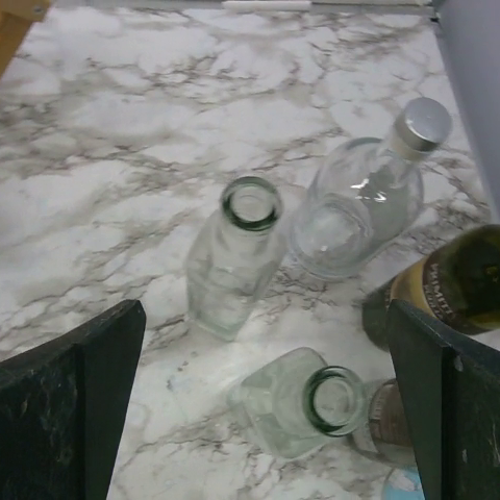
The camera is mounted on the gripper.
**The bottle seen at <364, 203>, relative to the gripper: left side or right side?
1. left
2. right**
2. right

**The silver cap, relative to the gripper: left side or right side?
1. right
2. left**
1. right

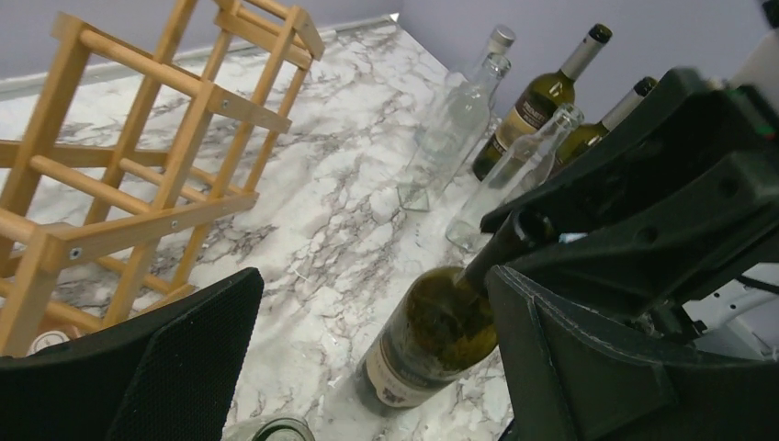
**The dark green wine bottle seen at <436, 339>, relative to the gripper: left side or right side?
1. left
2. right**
2. right

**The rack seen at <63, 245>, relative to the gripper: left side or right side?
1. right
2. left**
2. left

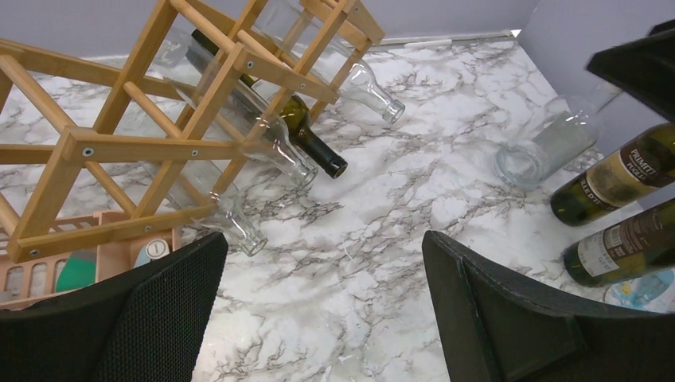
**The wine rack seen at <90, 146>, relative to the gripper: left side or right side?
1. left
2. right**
1. left

